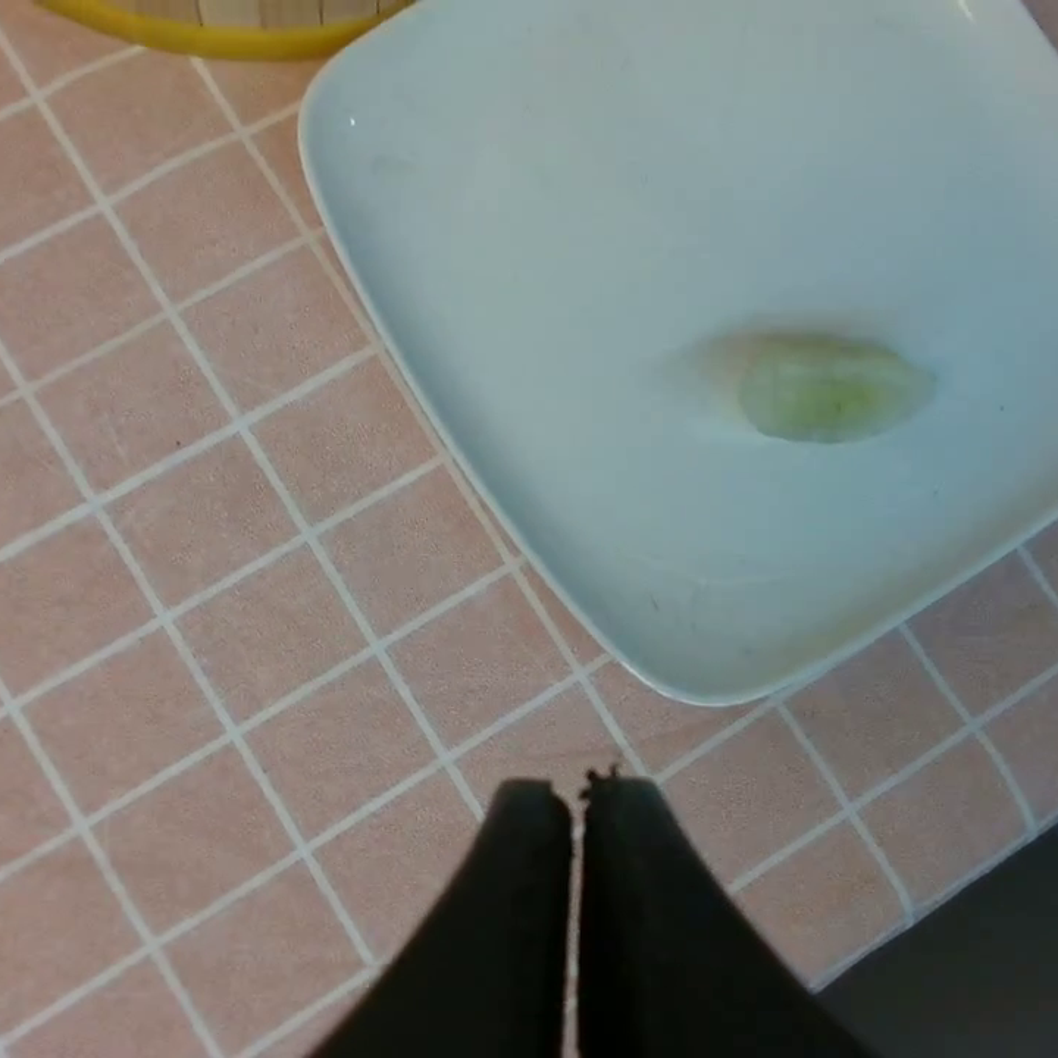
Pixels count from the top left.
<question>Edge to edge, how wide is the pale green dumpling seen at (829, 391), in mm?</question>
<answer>about 32 millimeters</answer>
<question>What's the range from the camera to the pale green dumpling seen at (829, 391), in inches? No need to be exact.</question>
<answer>about 16 inches</answer>
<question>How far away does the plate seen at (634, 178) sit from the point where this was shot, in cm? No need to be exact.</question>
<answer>about 42 centimeters</answer>
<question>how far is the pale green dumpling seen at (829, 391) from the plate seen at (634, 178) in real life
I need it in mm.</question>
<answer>about 95 millimeters</answer>
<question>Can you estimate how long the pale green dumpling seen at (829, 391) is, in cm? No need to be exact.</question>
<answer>about 6 centimeters</answer>
